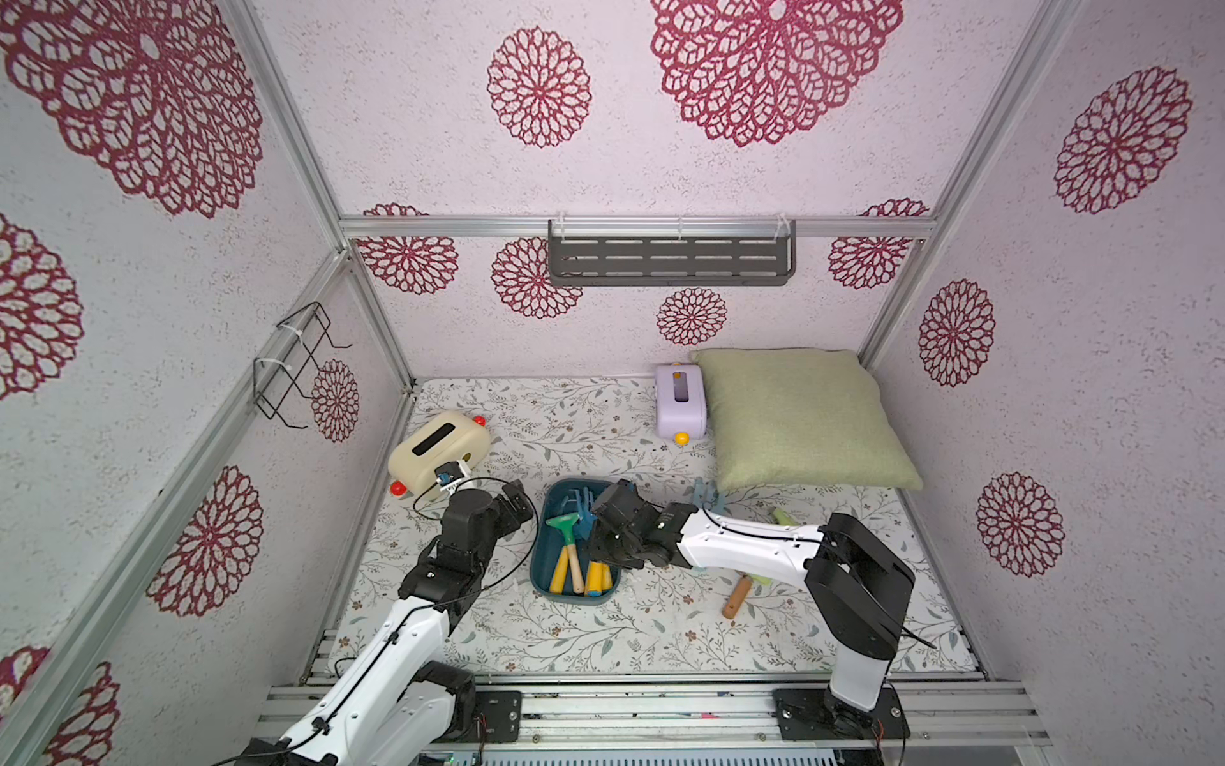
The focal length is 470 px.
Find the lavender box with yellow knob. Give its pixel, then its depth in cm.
(681, 403), 105.7 cm
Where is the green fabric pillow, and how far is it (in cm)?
(780, 419), 98.5 cm
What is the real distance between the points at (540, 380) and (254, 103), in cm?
73.7
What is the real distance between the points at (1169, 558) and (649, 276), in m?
0.846
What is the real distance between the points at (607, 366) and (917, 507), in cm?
79.3
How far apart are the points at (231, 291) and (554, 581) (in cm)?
69.2
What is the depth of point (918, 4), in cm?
71.1
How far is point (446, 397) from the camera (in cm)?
120.7
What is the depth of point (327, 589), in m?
0.939
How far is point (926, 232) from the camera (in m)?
0.959
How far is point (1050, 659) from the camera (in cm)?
73.6
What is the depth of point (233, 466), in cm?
71.2
